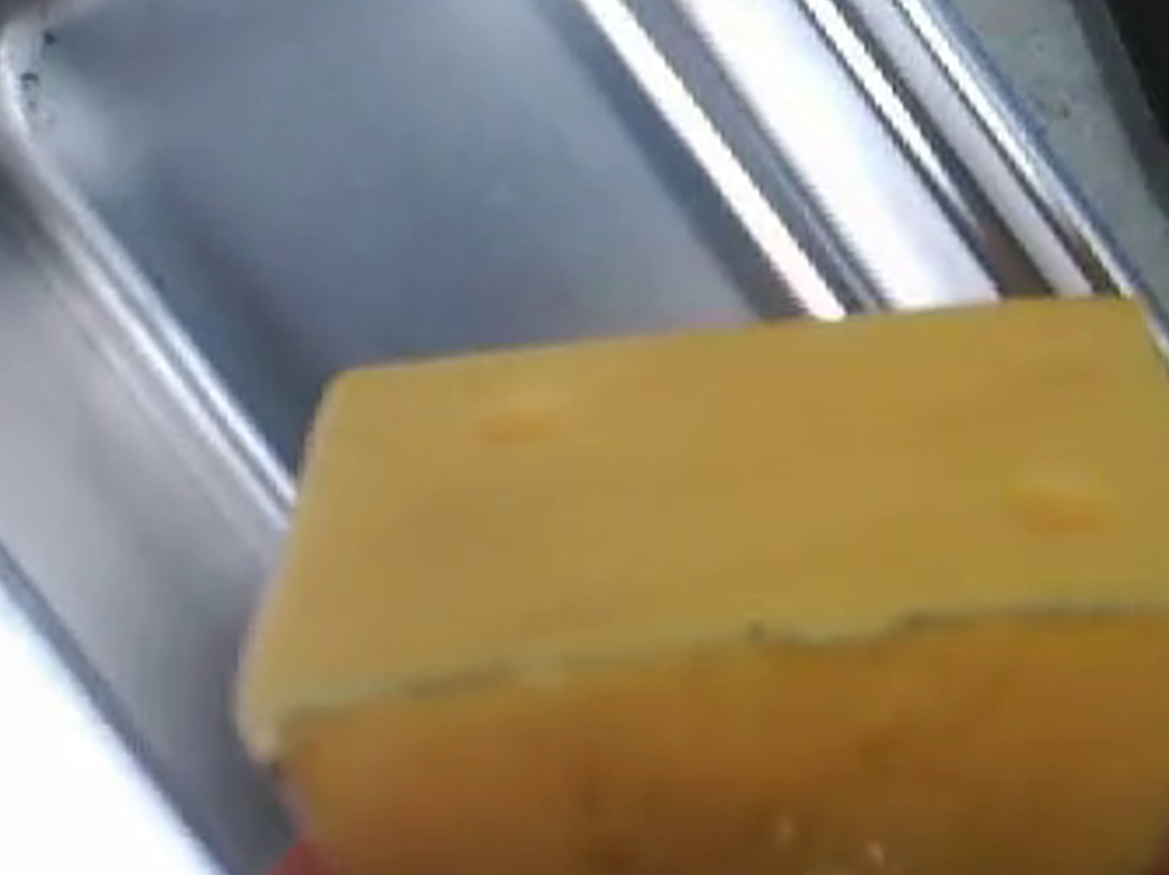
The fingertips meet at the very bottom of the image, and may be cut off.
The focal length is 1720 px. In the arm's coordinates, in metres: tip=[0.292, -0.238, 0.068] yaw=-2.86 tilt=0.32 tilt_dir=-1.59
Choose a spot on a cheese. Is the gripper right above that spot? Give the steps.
Cheese: pixel (778, 631)
Where the gripper would land: (760, 836)
Gap right in the picture ~ -0.004 m
Gap up in the picture ~ 0.023 m
Picture right, in the arm's axes = (cos(yaw), sin(yaw)) = (cos(-2.86), sin(-2.86)) = (-0.961, -0.278)
Picture up, in the arm's axes = (-sin(yaw), cos(yaw)) = (0.278, -0.961)
Move = gap right * picture right + gap up * picture up = -0.004 * (-0.961, -0.278) + 0.023 * (0.278, -0.961) = (0.010, -0.021) m
Goal = tip + move = (0.292, -0.238) + (0.010, -0.021) = (0.302, -0.259) m
Length of the move = sqrt(0.010**2 + (-0.021)**2) = 0.023 m
Lined up (within 0.02 m)? 0.023 >= 0.02, so no
